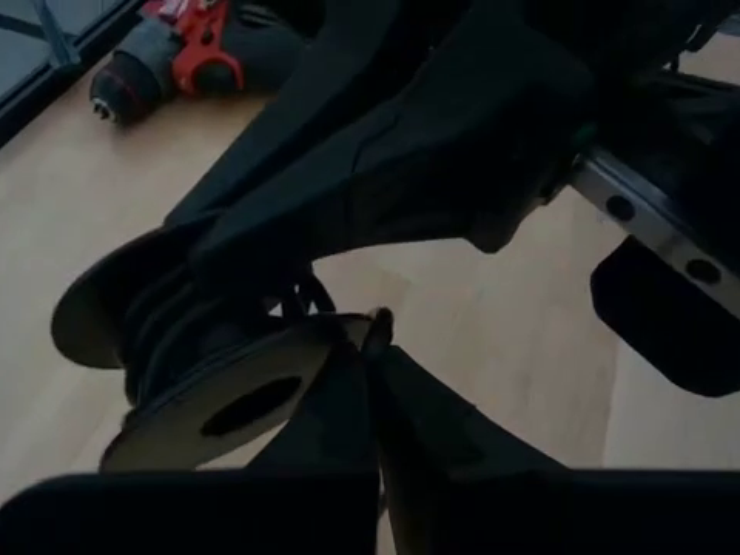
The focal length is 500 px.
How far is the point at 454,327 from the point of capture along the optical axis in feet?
1.02

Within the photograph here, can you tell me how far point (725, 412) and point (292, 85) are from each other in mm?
305

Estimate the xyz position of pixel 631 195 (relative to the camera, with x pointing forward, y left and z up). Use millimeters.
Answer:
(108, -54, 17)

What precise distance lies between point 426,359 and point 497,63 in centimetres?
21.9

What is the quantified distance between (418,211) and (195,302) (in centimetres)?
5.4

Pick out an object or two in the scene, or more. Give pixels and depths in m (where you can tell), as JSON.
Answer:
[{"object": "cord", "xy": [309, 293]}, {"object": "black two-flanged spool", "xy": [204, 370], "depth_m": 0.093}]

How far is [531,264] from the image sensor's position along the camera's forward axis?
1.122 ft

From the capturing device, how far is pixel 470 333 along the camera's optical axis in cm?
31.0

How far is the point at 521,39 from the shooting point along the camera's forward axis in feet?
0.33

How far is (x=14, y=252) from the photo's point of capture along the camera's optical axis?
0.32 meters

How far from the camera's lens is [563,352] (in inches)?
12.11

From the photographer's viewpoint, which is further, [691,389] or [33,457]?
[33,457]

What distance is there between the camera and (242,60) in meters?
0.39

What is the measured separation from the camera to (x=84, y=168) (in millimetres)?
368

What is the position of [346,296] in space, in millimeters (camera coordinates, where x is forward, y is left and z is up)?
(319, 16, -12)

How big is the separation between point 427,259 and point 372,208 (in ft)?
0.77

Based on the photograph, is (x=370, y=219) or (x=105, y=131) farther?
(x=105, y=131)
